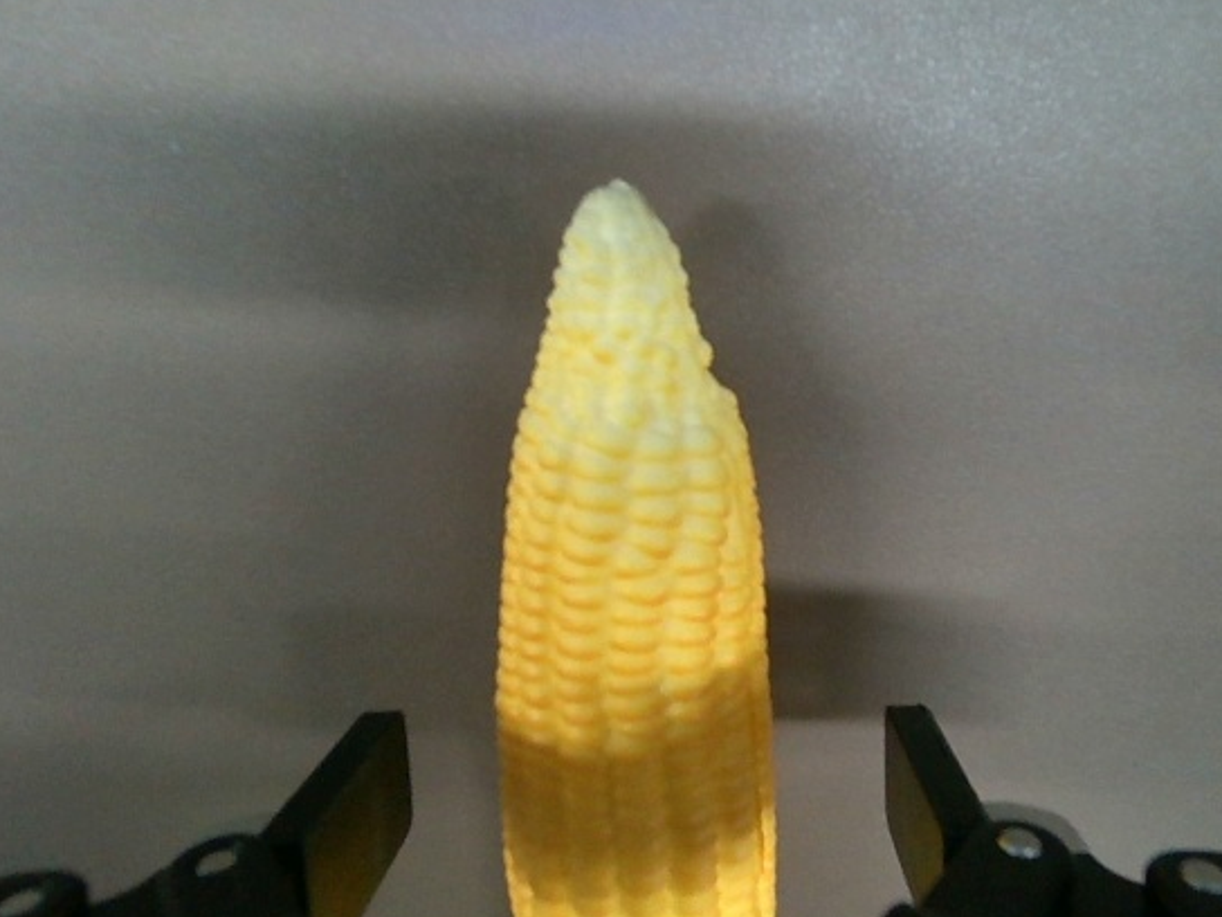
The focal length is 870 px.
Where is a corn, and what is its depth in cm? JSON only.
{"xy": [634, 686], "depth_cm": 12.1}
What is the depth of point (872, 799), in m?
0.173
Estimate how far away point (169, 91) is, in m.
0.136
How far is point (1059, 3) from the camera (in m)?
0.129
